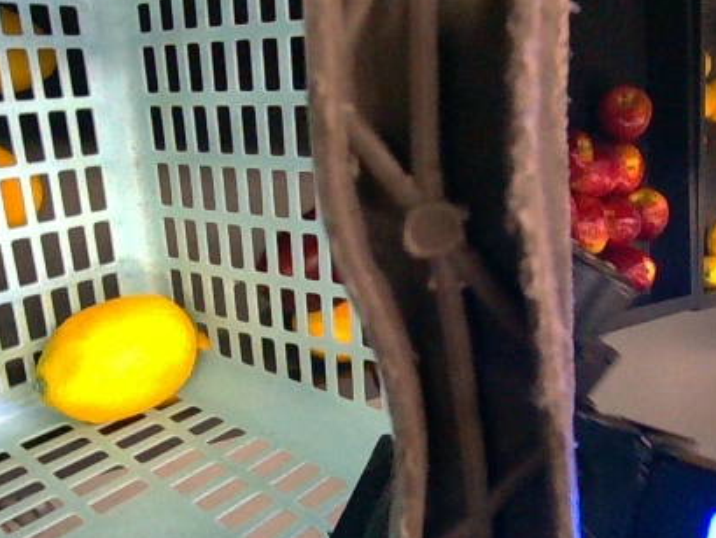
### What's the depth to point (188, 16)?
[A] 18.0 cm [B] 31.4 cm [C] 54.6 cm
B

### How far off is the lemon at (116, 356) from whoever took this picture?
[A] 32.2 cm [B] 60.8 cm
A

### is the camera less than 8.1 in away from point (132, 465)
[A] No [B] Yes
A

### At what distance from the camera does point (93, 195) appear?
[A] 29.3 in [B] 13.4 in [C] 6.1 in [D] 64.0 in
B

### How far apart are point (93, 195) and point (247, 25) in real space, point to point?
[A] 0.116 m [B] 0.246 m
A

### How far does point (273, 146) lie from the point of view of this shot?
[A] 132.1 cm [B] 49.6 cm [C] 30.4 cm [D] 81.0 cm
C

